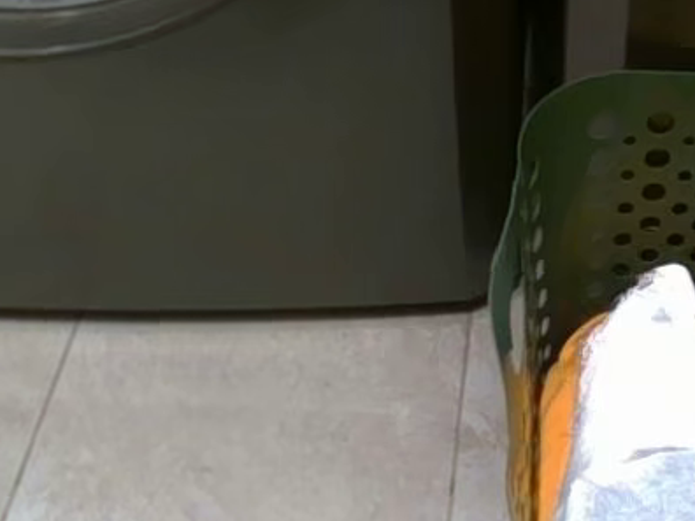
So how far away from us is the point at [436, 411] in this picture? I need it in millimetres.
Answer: That's 949 millimetres.
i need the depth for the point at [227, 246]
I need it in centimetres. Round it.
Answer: It's about 96 centimetres away.
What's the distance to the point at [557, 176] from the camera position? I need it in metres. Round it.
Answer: 0.76 metres, roughly.
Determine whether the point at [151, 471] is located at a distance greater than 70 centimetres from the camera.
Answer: yes
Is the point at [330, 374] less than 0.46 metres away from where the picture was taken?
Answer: no
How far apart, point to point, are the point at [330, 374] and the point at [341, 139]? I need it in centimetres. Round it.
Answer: 22 centimetres or so.
